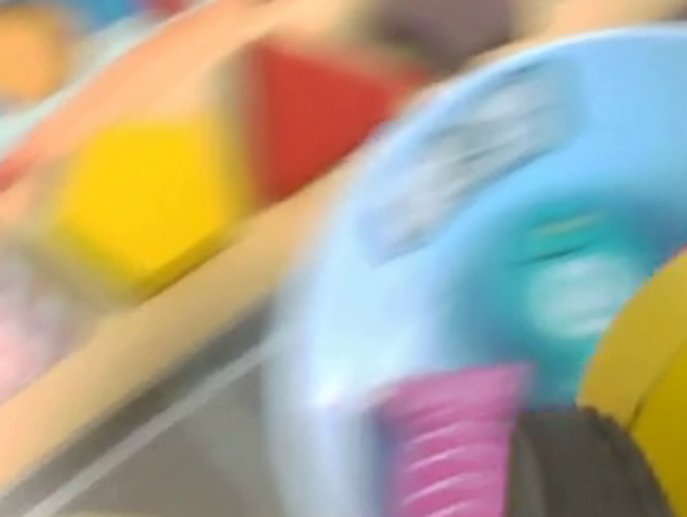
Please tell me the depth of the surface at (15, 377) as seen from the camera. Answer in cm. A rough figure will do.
27 centimeters.
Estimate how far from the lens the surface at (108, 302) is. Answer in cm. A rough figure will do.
27 centimeters.
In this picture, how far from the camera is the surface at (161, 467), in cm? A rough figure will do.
26 centimeters.
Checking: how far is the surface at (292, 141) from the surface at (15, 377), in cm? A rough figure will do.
7 centimeters.
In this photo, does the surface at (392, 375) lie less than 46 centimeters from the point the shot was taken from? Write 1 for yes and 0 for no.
1
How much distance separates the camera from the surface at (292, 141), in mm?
285 millimeters.
